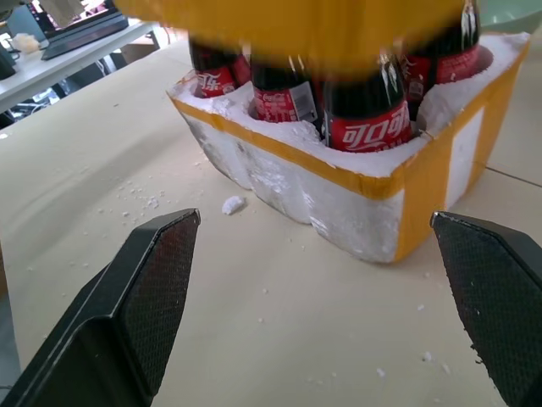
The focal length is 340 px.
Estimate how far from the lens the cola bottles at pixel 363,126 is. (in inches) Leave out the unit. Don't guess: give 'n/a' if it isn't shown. 7.2
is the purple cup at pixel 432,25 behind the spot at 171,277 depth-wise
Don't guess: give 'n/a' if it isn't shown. n/a
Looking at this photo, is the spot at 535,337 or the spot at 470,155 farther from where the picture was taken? spot at 470,155
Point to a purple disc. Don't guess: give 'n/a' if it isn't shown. n/a
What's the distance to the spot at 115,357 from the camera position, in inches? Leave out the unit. 2.4
